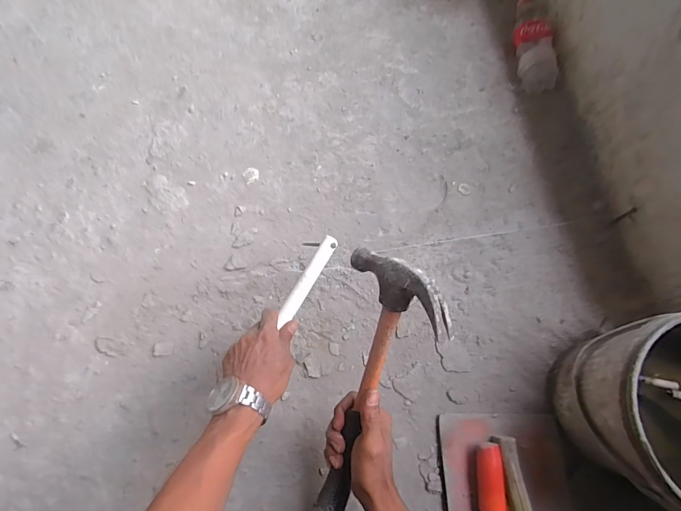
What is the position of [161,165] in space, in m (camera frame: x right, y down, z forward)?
(-0.307, -0.153, 0.618)

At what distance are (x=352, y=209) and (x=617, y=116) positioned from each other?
1.438ft

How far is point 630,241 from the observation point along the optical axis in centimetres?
57.8

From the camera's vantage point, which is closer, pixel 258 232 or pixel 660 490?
pixel 660 490

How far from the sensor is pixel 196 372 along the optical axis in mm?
515

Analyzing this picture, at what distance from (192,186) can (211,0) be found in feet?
1.40

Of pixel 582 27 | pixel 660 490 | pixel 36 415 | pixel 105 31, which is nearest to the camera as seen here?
pixel 660 490

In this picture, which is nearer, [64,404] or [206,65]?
[64,404]

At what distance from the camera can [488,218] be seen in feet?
2.00

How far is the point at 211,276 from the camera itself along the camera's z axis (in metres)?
0.56

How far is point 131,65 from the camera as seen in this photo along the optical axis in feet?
2.23

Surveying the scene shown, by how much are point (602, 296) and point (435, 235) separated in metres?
0.27

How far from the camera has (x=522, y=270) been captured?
0.58 metres

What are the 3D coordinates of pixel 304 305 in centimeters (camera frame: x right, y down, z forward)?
(-5.6, 7.9, 55.9)

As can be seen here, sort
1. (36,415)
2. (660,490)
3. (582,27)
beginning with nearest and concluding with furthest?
(660,490), (36,415), (582,27)

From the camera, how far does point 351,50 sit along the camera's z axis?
2.344ft

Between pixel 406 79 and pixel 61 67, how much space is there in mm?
643

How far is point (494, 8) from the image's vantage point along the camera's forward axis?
76.1cm

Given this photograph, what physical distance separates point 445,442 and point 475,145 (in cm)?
49.3

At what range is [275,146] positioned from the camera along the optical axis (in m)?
0.64

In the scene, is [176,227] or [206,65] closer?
[176,227]

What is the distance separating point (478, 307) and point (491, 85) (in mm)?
430

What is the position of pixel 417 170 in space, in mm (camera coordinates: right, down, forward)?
(133, -148, 640)
